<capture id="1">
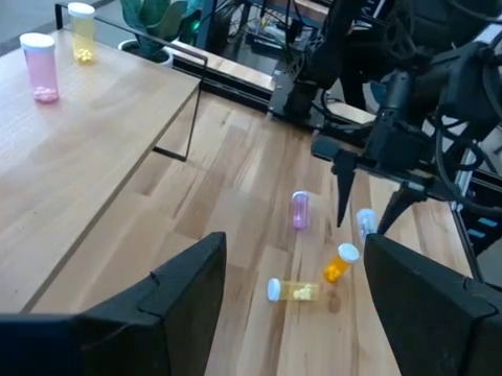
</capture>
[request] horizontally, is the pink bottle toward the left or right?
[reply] Left
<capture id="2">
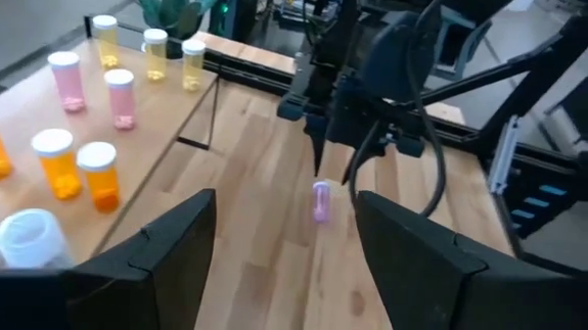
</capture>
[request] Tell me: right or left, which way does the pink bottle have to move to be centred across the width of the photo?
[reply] Right
